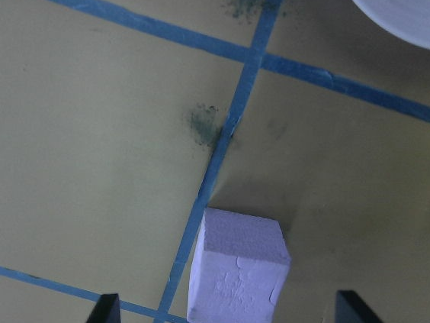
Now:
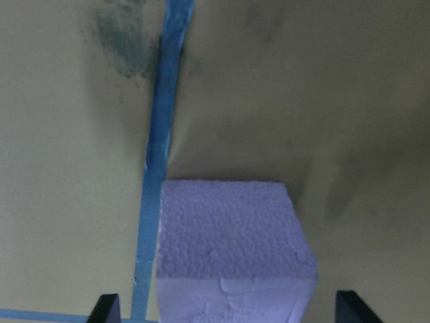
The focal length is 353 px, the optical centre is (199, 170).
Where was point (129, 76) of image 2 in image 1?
[200, 144]
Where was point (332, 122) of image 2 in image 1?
[309, 187]
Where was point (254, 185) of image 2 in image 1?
[260, 219]
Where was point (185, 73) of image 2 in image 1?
[231, 147]
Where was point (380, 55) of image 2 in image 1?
[337, 154]
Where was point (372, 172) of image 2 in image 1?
[333, 222]
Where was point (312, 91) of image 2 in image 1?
[299, 167]
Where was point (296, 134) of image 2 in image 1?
[288, 191]
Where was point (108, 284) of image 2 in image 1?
[150, 277]
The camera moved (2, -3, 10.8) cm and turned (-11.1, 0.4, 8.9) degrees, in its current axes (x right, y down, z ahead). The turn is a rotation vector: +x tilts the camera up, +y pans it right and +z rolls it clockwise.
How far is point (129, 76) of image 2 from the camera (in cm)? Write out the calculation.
Same point in image 1: (200, 144)
Lens distortion: small
Without the rotation = (200, 144) rotated by (11.1, -0.4, -8.9) degrees = (188, 74)
Disparity in x = 188 - 129 = 59 px
Pixels from centre = 188 - 199 = -11 px
Depth = (focal length * move right - pixels from centre * move ahead) / disparity = (353 * 2 - (-11) * 10.8) / 59 = (706 - (-118.8)) / 59 = 824.8 / 59 = 14.0 cm
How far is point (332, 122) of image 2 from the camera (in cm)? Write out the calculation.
Same point in image 1: (309, 187)
Lens distortion: small
Without the rotation = (309, 187) rotated by (11.1, -0.4, -8.9) degrees = (304, 101)
Disparity in x = 304 - 332 = -28 px
Pixels from centre = 304 - 199 = 105 px
Depth = (focal length * move right - pixels from centre * move ahead) / disparity = (353 * 2 - 105 * 10.8) / (-28) = (706 - 1134) / (-28) = -428 / (-28) = 15.3 cm
